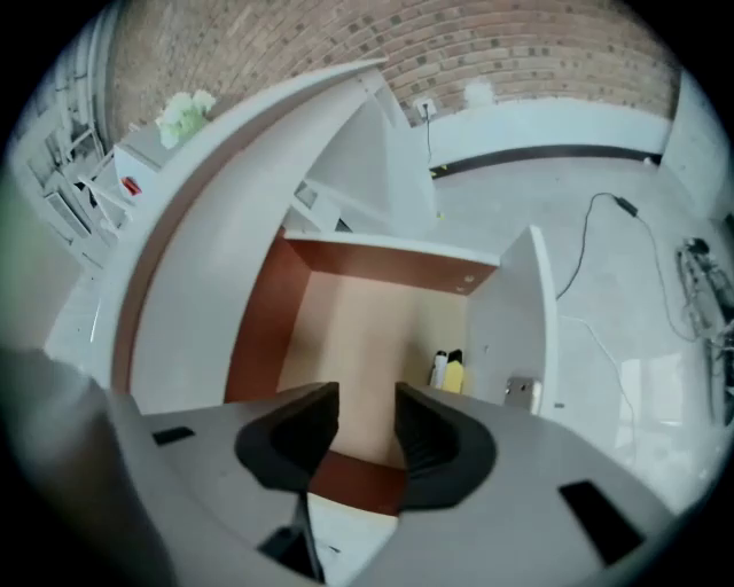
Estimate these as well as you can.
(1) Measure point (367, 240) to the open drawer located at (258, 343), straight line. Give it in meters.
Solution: 0.184 m.
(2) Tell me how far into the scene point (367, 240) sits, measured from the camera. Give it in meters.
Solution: 0.187 m.
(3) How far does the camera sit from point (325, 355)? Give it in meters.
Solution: 0.244 m.
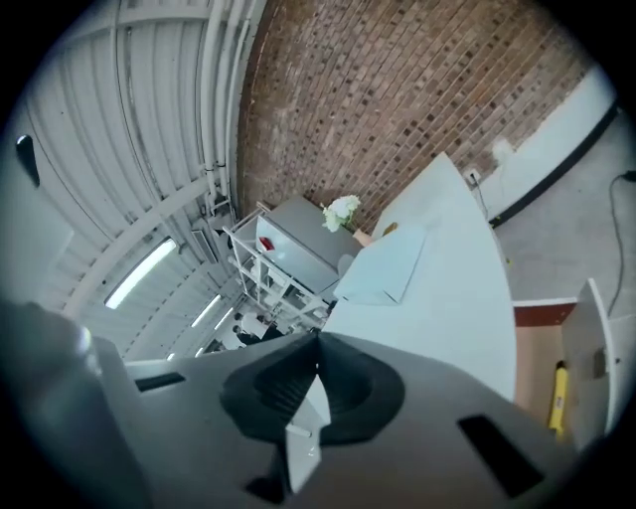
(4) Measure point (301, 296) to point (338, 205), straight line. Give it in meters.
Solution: 1.817 m.
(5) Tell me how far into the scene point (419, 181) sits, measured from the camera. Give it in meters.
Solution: 0.737 m.
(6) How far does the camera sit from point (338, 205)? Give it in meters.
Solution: 0.561 m.
